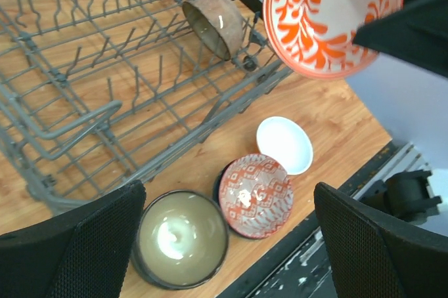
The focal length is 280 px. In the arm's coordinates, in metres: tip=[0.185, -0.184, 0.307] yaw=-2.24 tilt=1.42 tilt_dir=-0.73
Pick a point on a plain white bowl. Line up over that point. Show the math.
Plain white bowl: pixel (281, 137)
Going straight down, the gripper lands at: (157, 257)
Offset right in the picture ≈ 0.208 m
Offset up in the picture ≈ 0.243 m
Picture right, in the arm's axes = (cos(yaw), sin(yaw)) = (cos(-2.24), sin(-2.24)) = (-0.620, -0.784)
Picture up, in the arm's axes = (-sin(yaw), cos(yaw)) = (0.784, -0.620)
Move = offset right × picture right + offset up × picture up = 0.208 × (-0.620, -0.784) + 0.243 × (0.784, -0.620) = (0.062, -0.314) m
Goal = tip + move = (0.185, -0.184) + (0.062, -0.314) = (0.247, -0.498) m
Distance to move = √(0.062² + (-0.314)²) = 0.320 m
Already lined up (within 0.02 m)? 0.320 ≥ 0.02, so no
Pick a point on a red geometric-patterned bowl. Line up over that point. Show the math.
Red geometric-patterned bowl: pixel (254, 188)
Going straight down, the gripper lands at: (157, 257)
Offset right in the picture ≈ 0.136 m
Offset up in the picture ≈ 0.117 m
Picture right, in the arm's axes = (cos(yaw), sin(yaw)) = (cos(-2.24), sin(-2.24)) = (-0.620, -0.784)
Picture up, in the arm's axes = (-sin(yaw), cos(yaw)) = (0.784, -0.620)
Move = offset right × picture right + offset up × picture up = 0.136 × (-0.620, -0.784) + 0.117 × (0.784, -0.620) = (0.007, -0.179) m
Goal = tip + move = (0.185, -0.184) + (0.007, -0.179) = (0.192, -0.363) m
Distance to move = √(0.007² + (-0.179)²) = 0.179 m
Already lined up (within 0.02 m)? 0.179 ≥ 0.02, so no
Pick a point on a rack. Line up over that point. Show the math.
Rack: pixel (88, 81)
Going straight down, the gripper lands at: (157, 257)
Offset right in the picture ≈ -0.150 m
Offset up in the picture ≈ 0.277 m
Picture right, in the arm's axes = (cos(yaw), sin(yaw)) = (cos(-2.24), sin(-2.24)) = (-0.620, -0.784)
Picture up, in the arm's axes = (-sin(yaw), cos(yaw)) = (0.784, -0.620)
Move = offset right × picture right + offset up × picture up = -0.150 × (-0.620, -0.784) + 0.277 × (0.784, -0.620) = (0.310, -0.054) m
Goal = tip + move = (0.185, -0.184) + (0.310, -0.054) = (0.495, -0.238) m
Distance to move = √(0.310² + (-0.054)²) = 0.315 m
Already lined up (within 0.02 m)? 0.315 ≥ 0.02, so no
